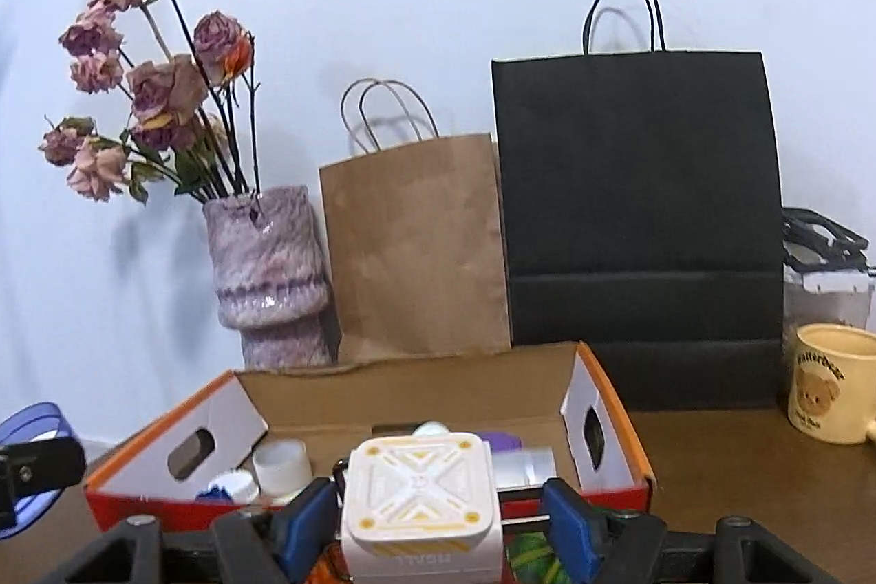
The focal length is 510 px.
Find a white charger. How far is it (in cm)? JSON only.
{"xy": [421, 530], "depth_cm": 11.6}
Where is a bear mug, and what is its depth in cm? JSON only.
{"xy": [845, 369], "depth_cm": 30.5}
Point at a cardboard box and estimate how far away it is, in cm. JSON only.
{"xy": [550, 397], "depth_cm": 44.0}
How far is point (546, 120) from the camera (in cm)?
40.0
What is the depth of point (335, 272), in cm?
57.1
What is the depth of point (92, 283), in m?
0.764
